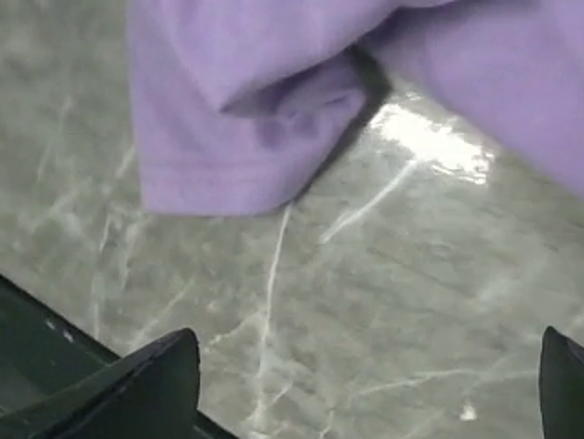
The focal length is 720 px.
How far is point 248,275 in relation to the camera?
28.9 cm

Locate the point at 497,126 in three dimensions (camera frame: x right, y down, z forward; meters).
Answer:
(0.061, -0.027, 0.207)

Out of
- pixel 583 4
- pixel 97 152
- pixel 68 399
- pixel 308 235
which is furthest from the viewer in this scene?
pixel 97 152

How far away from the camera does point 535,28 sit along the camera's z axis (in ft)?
0.613

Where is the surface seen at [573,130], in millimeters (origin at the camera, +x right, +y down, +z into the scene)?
(77, -25, 189)

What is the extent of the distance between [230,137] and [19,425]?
0.177 m

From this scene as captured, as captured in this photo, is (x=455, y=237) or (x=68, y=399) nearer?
(x=68, y=399)

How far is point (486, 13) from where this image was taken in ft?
0.641

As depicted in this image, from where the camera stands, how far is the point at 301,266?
0.275 metres

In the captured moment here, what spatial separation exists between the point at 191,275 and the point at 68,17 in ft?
0.378

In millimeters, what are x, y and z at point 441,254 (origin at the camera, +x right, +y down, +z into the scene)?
(52, 12, 244)

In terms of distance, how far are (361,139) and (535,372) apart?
0.331 feet

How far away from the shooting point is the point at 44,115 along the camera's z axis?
326 millimetres

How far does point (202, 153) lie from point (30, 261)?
126mm

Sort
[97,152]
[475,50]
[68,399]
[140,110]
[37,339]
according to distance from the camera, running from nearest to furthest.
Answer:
[68,399] < [475,50] < [140,110] < [97,152] < [37,339]

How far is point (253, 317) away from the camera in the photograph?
0.961ft

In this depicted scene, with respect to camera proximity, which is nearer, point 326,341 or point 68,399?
point 68,399

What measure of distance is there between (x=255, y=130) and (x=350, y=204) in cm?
4.3

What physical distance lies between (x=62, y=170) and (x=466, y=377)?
0.196 m

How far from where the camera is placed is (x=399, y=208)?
0.249 meters

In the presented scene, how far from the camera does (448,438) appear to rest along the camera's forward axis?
25.9cm

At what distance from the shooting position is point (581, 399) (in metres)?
0.108

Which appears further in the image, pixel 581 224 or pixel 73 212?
pixel 73 212
